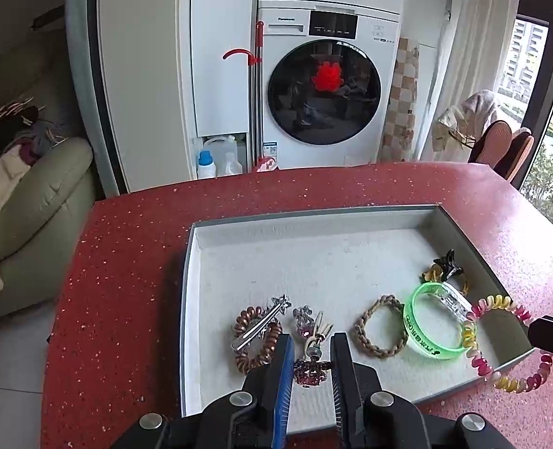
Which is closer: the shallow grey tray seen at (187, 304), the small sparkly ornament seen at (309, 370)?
The small sparkly ornament.
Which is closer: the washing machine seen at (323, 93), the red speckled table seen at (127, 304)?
The red speckled table.
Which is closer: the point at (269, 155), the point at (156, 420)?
The point at (156, 420).
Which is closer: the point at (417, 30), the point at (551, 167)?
The point at (417, 30).
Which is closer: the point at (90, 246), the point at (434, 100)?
The point at (90, 246).
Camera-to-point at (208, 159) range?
119.4 cm.
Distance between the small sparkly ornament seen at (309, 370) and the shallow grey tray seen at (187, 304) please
14.5 cm.
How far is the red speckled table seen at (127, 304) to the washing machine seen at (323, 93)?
116.0 cm.
